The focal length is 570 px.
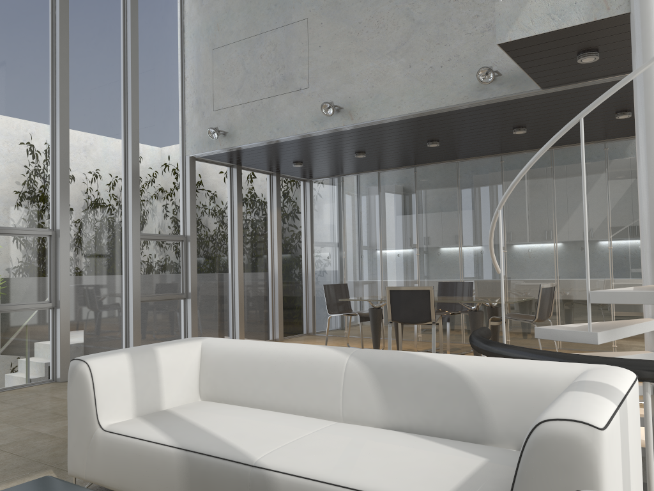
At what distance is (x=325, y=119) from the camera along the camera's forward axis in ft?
20.9

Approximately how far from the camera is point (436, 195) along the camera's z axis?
28.0 feet

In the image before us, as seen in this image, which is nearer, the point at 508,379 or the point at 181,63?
the point at 508,379

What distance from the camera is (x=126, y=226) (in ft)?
22.5

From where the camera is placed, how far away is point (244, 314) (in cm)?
853

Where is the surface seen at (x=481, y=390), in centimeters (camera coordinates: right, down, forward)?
(67, 63, 246)

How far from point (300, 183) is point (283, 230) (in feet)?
3.17

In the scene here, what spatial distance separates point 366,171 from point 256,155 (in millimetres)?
2137

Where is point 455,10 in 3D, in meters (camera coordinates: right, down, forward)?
(1.25, -2.29, 5.52)

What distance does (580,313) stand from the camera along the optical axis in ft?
24.2

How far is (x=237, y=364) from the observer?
3.26 m

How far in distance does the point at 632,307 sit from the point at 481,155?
110 inches

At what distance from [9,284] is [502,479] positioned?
17.5ft

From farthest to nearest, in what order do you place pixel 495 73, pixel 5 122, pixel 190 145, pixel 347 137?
1. pixel 190 145
2. pixel 347 137
3. pixel 5 122
4. pixel 495 73

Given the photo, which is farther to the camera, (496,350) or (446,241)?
(446,241)

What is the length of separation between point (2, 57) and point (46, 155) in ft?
3.39

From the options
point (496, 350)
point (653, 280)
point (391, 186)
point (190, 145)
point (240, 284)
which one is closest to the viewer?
point (496, 350)

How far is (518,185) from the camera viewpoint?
7851 mm

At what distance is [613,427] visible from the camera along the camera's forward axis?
66.0 inches

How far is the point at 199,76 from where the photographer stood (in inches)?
296

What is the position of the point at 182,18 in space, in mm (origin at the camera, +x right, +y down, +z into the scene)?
(-1962, -3092, 7714)

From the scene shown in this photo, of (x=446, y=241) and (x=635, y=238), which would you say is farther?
(x=446, y=241)

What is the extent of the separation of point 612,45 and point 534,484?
353 cm
